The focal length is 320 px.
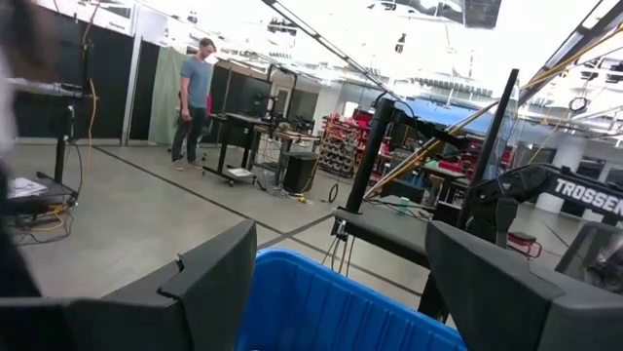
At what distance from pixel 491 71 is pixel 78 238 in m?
5.316

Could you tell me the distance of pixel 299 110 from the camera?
5.596 meters

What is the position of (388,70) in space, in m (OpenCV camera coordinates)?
(1.208, -1.741, 5.091)

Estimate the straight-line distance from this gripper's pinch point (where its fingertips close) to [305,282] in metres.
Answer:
0.447

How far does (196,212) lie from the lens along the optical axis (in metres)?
3.276

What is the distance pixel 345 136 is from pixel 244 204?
2362 millimetres

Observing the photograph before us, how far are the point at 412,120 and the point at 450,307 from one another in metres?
1.009

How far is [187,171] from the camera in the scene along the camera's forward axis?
4572mm

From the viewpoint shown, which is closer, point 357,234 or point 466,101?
point 357,234

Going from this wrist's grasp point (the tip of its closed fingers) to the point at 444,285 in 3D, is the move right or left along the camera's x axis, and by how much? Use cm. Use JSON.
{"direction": "right", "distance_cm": 2.9}

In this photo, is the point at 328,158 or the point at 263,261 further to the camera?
the point at 328,158

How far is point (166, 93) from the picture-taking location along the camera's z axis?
17.046 ft

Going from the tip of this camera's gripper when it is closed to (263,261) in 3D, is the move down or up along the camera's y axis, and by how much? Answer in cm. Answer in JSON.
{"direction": "down", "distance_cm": 11.9}

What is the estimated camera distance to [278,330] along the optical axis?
54.4 cm

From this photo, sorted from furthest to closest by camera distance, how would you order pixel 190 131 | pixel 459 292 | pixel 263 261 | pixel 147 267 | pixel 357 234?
pixel 190 131 → pixel 147 267 → pixel 357 234 → pixel 263 261 → pixel 459 292

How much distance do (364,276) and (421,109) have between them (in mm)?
3446

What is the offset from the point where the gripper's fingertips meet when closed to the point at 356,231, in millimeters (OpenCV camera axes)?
(124, 149, 890)

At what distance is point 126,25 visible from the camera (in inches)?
179.83

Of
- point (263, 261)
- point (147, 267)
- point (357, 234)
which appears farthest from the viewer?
point (147, 267)

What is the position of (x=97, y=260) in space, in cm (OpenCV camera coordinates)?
(-146.0, 55.5, 210.4)

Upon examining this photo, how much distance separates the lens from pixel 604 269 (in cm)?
149.7

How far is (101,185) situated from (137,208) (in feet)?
2.230

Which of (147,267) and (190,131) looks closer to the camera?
(147,267)

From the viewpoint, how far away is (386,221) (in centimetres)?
105.5

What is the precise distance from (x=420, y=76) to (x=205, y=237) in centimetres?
400.4

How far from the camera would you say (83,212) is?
2682 millimetres

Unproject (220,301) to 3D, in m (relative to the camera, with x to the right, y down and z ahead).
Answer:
(-0.022, 0.029, 0.074)
